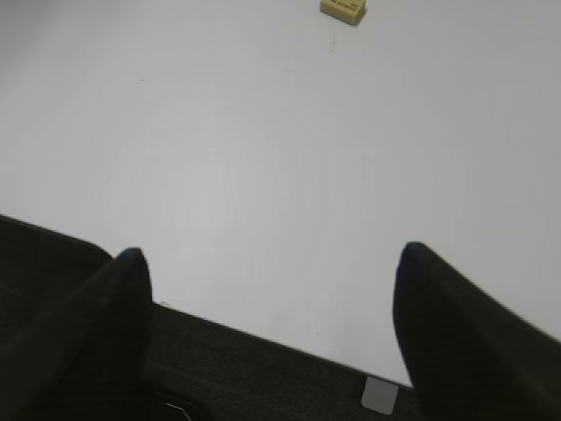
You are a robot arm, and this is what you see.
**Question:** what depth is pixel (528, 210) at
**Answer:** About 13.2 inches.

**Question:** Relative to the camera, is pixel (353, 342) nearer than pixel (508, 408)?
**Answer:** No.

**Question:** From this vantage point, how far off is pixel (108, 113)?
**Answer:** About 14.2 inches.

